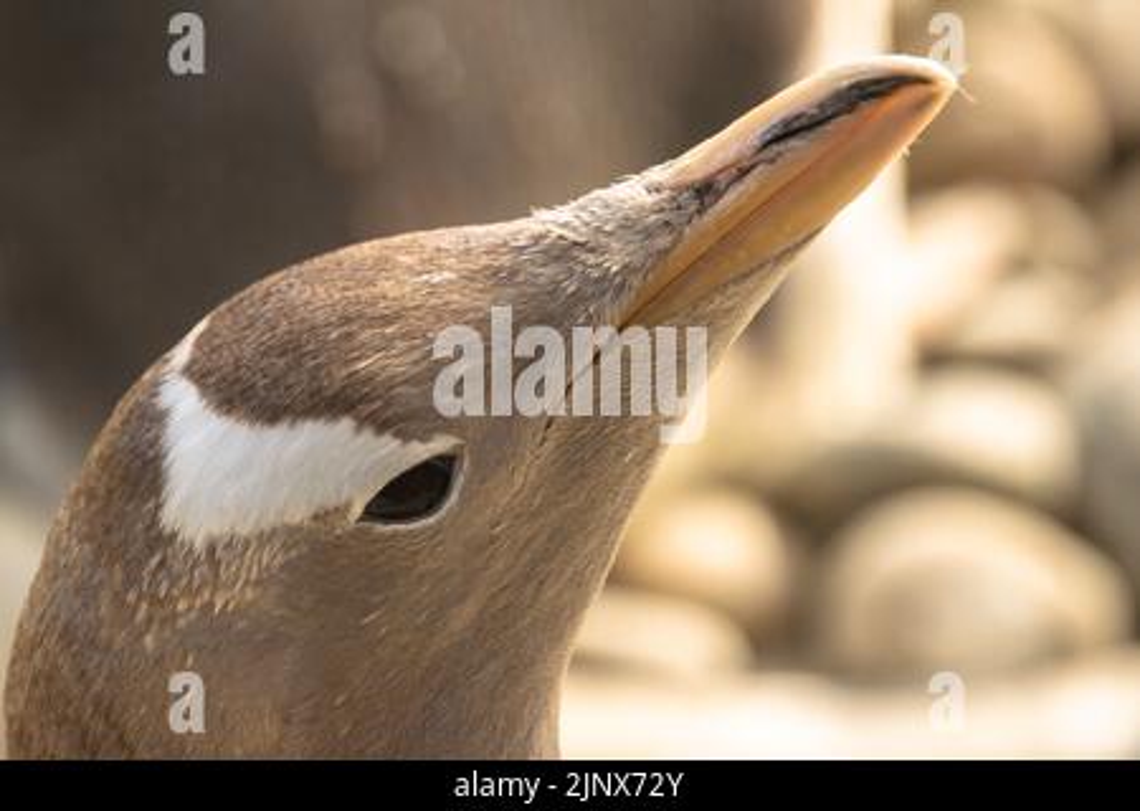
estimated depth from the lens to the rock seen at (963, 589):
102.1 centimeters
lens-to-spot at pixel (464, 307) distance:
50.1 centimeters
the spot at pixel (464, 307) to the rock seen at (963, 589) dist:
54.0 centimeters
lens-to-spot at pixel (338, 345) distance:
49.1 centimeters
